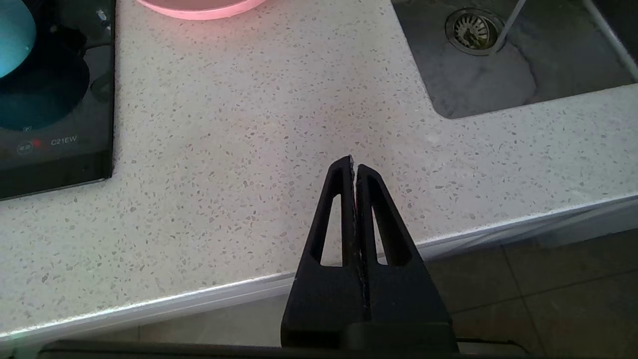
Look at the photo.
Less than 17 cm from the camera: is that where the surface at (134, 206) is? Write 1 for yes and 0 for no.
0
how far away is the surface at (207, 191) from the camera in this shot
27.6 cm
Locate a black hob and estimate the distance from the camera (cm).
(54, 125), 30.1 cm
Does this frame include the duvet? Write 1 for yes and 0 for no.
0
How far away from the viewer does the sink seen at (523, 84) sit?
31.9 cm
